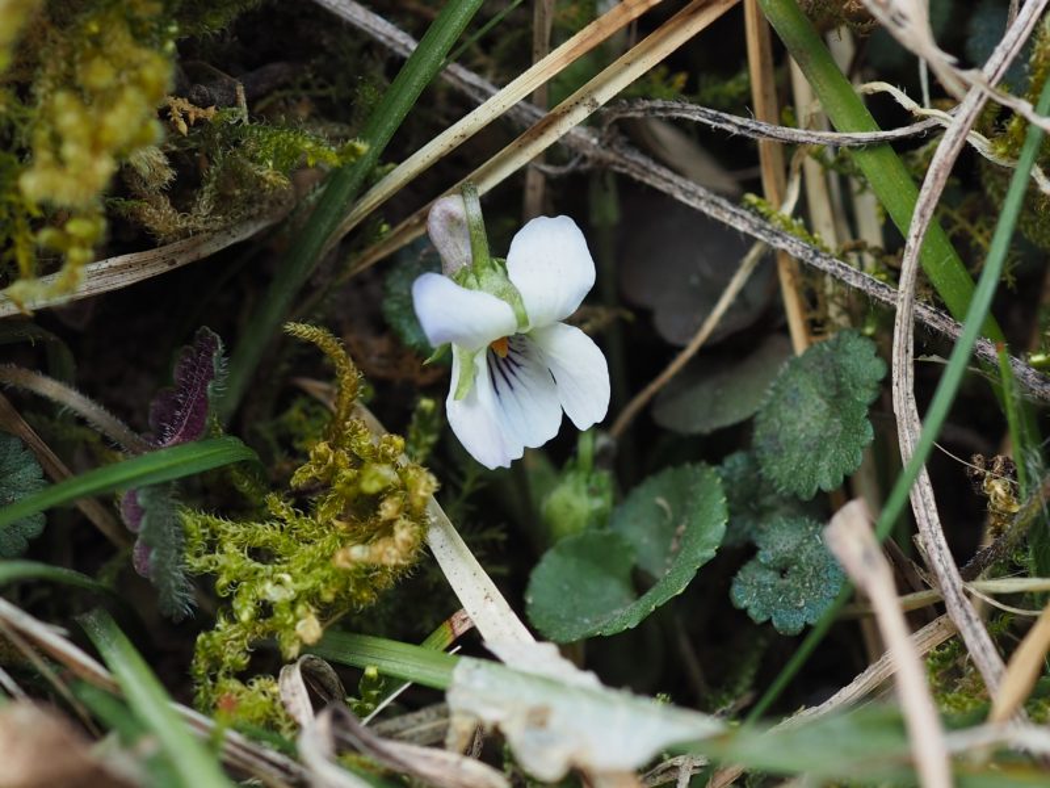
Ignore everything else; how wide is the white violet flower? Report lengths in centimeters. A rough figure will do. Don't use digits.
One centimetre.

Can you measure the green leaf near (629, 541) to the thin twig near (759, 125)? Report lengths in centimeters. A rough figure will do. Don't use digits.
Three centimetres.

